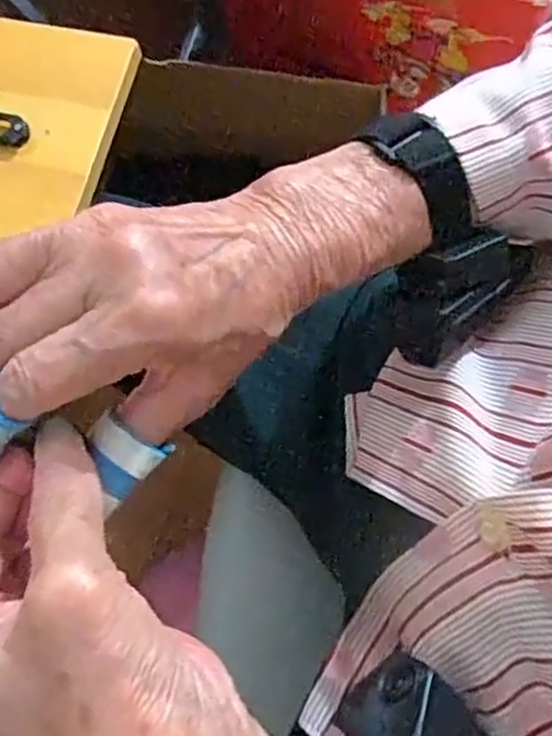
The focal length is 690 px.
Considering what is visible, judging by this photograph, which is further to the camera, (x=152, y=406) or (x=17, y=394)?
(x=152, y=406)

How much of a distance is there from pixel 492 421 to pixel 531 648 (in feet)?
0.270

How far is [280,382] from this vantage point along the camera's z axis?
40.0cm

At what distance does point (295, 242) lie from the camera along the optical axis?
25.0 centimetres

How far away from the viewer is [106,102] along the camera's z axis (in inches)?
16.37

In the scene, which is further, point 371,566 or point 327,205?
point 371,566

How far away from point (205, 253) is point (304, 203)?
52 millimetres

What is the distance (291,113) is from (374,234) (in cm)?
56.7

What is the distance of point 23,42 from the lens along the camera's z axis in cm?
42.5

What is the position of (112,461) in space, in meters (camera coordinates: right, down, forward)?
(-0.053, 0.030, 0.228)

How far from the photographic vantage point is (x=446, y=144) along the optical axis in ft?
0.873

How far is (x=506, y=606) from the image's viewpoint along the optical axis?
9.47 inches

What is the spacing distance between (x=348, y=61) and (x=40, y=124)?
18.23 inches

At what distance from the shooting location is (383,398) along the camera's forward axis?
32.1 centimetres

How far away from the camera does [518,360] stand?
28.5 centimetres

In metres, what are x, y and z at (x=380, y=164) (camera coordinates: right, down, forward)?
(0.041, -0.079, 0.264)

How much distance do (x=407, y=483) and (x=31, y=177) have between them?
0.905 ft

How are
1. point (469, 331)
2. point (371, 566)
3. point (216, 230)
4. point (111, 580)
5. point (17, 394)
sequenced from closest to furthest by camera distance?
1. point (111, 580)
2. point (17, 394)
3. point (216, 230)
4. point (469, 331)
5. point (371, 566)

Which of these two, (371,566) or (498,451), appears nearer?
(498,451)

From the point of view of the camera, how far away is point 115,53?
42.2cm

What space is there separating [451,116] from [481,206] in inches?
1.50

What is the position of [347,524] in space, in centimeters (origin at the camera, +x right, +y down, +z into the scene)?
(3.9, 8.6, 38.8)

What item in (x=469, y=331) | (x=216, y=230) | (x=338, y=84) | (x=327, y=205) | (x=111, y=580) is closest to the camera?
(x=111, y=580)
